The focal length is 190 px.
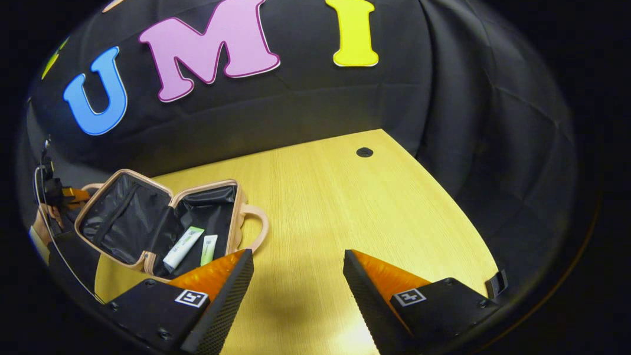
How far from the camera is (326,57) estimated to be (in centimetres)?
43.6

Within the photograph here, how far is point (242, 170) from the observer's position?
24.08 inches

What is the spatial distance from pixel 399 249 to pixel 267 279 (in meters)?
0.28

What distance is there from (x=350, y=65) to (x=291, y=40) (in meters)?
0.20

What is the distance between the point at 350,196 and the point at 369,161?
0.17 meters

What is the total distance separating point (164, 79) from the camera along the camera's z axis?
323mm

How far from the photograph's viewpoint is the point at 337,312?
25.4 centimetres

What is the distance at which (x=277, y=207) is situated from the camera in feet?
1.54

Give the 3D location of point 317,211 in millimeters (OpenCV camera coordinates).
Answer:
(5, 93, 449)

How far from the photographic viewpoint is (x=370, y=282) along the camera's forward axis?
9.6cm

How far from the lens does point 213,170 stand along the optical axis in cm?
62.1

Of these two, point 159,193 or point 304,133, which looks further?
point 304,133

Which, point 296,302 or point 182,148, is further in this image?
point 182,148

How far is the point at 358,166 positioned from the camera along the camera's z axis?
56.4cm

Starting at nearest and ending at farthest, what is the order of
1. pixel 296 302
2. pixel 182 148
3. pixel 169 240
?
pixel 296 302 < pixel 169 240 < pixel 182 148

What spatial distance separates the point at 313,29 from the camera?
360 millimetres

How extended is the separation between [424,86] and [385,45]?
10.34 inches

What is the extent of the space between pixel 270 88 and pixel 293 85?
6.9 cm

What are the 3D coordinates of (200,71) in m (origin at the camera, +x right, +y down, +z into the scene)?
(-0.289, -0.316, 0.353)

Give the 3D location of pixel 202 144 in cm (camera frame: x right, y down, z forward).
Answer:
(-37.5, -12.6, 54.2)

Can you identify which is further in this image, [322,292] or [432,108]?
[432,108]

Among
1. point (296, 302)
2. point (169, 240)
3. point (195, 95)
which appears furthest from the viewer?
point (195, 95)

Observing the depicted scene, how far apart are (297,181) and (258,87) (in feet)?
1.07
